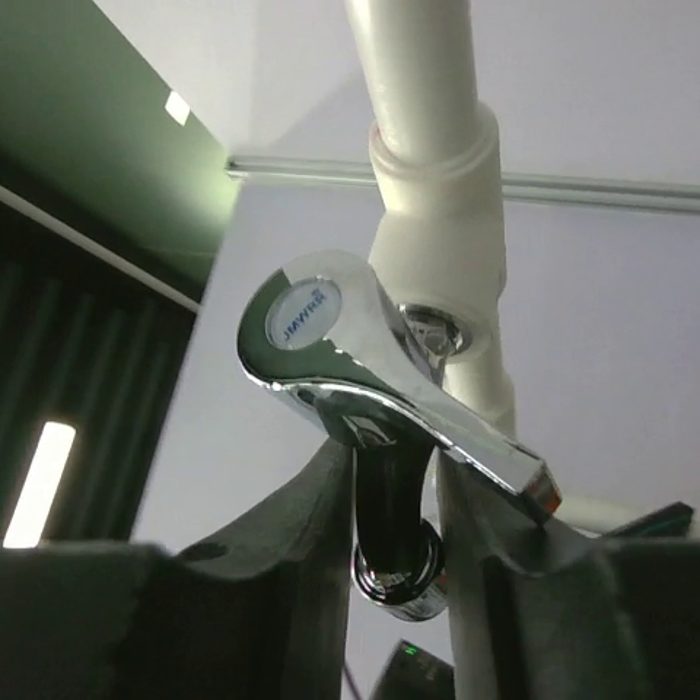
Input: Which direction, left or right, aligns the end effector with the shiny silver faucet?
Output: left
